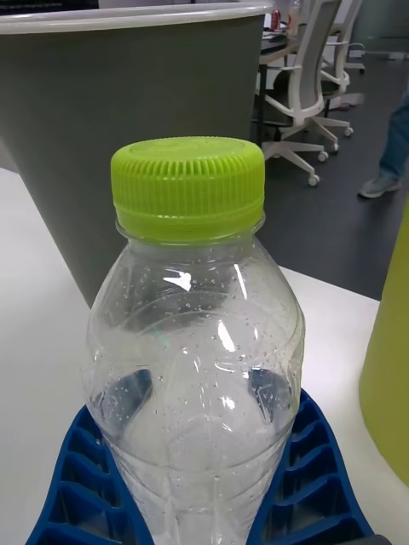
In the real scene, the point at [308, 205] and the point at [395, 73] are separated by 4.557 m, point to point.
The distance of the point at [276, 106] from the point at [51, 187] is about 1.923 m.
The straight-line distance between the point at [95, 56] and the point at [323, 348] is 0.259 m.
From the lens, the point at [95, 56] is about 0.150 m away.
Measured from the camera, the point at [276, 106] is 1.840 m away.
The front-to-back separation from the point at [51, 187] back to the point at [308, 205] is 1.699 m.
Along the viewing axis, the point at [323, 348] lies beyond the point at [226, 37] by 0.118 m.
